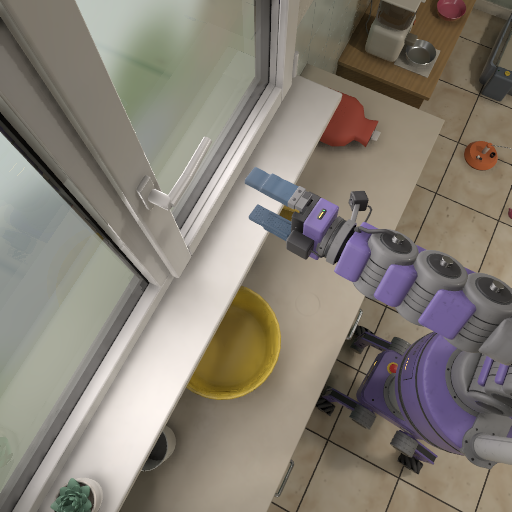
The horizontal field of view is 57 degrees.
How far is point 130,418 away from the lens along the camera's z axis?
40.29 inches

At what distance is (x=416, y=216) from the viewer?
7.977 feet

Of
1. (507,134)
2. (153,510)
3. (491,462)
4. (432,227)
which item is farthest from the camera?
(507,134)

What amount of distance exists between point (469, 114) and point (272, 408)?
2096 millimetres

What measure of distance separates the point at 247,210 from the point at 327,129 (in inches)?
20.67

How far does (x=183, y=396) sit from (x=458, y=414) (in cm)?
72.0

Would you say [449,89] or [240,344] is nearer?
[240,344]

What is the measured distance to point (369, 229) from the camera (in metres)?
0.651

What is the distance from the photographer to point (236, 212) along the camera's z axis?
1169mm

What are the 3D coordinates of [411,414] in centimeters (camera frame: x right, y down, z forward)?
(41.6, 42.4, 126.7)

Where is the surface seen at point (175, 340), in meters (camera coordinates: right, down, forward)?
(-0.183, 0.192, 1.074)

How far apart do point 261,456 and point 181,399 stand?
0.271 metres

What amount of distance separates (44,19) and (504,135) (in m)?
2.705

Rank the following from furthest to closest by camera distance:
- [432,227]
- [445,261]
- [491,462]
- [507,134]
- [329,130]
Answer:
[507,134]
[432,227]
[329,130]
[491,462]
[445,261]

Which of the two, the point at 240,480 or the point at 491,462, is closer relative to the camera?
the point at 491,462

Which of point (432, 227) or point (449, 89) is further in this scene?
point (449, 89)

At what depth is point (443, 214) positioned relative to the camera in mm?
2434

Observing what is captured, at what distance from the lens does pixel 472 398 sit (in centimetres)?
104.0

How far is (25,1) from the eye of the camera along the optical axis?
1.178 feet

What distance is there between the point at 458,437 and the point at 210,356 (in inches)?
26.54

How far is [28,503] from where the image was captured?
0.929m

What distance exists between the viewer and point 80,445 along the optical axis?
1008 millimetres

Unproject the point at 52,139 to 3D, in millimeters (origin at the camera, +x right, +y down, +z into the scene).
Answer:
(-212, -121, 494)
